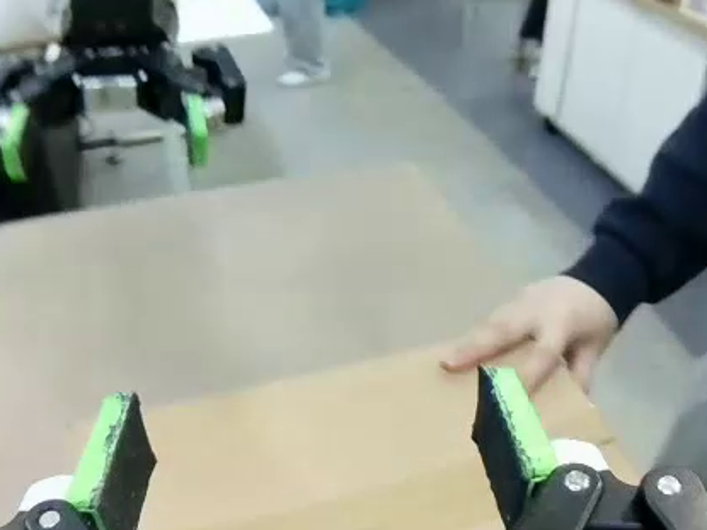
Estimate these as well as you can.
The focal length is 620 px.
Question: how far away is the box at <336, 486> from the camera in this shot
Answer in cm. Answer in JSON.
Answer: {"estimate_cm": 36.4}

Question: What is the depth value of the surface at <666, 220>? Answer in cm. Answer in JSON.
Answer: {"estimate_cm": 45.8}

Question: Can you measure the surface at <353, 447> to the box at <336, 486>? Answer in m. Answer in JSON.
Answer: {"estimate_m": 0.032}

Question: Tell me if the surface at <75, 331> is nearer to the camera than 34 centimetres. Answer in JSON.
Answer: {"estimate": false}

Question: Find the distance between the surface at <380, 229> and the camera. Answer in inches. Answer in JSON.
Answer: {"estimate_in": 29.3}

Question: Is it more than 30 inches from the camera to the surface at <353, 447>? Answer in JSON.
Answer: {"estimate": false}

